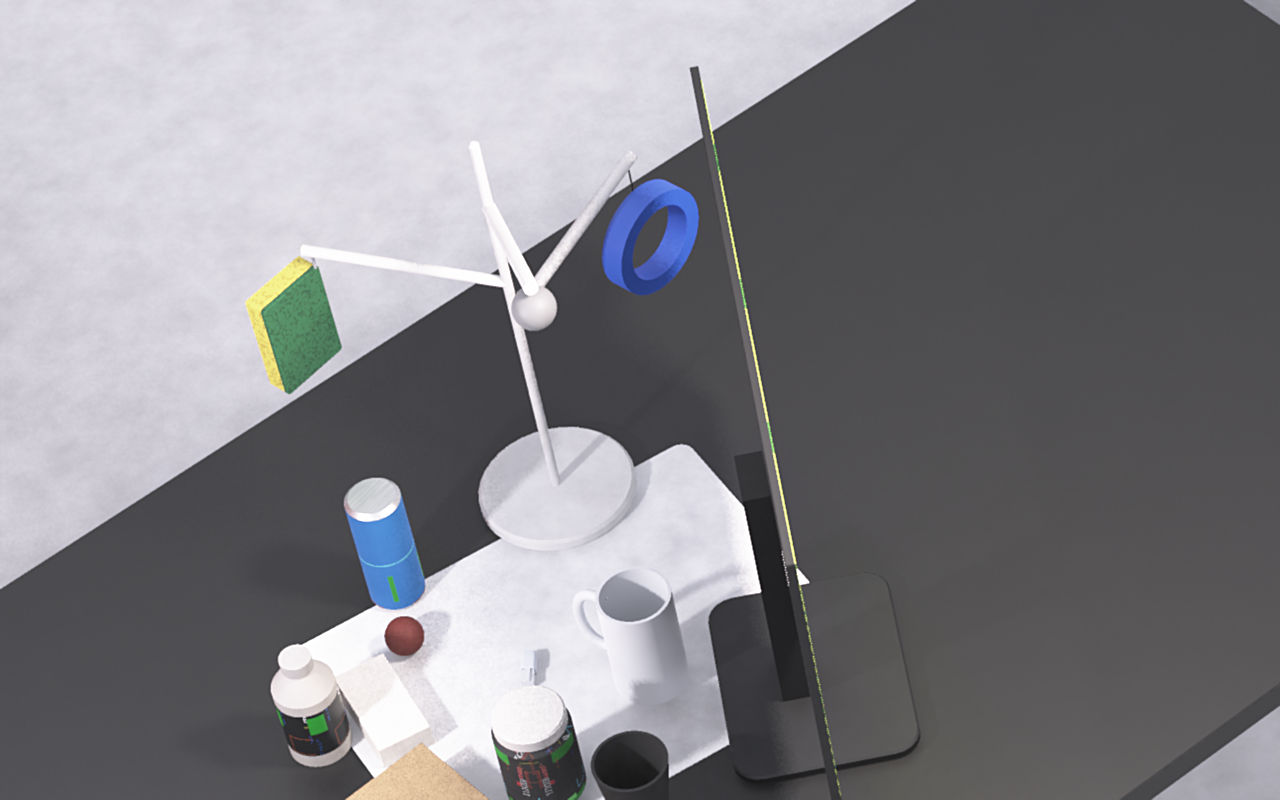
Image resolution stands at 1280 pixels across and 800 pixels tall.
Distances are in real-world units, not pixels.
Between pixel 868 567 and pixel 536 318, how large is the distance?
46.4 cm

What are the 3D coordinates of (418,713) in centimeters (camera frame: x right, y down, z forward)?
(-20.1, 28.5, 436.9)

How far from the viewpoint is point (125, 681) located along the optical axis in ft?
14.723

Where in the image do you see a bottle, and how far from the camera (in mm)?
[310, 708], 4321 mm

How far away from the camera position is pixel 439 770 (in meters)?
4.299

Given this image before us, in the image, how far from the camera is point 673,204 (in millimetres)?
4468

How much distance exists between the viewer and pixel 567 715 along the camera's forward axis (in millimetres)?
4254

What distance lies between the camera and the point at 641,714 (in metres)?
4.363

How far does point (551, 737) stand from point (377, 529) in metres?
0.301

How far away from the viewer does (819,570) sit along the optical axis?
4.451 m

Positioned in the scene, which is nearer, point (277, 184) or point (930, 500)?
point (930, 500)

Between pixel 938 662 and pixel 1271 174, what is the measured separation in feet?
2.240

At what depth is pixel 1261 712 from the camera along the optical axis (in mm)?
4279

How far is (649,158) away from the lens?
6.093 metres

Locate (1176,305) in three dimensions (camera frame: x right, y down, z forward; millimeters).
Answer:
(515, -91, 4615)

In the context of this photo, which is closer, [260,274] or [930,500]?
[930,500]

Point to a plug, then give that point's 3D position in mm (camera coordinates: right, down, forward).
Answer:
[528, 667], at (-102, 245, 4406)

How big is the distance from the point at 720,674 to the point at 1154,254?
650 millimetres
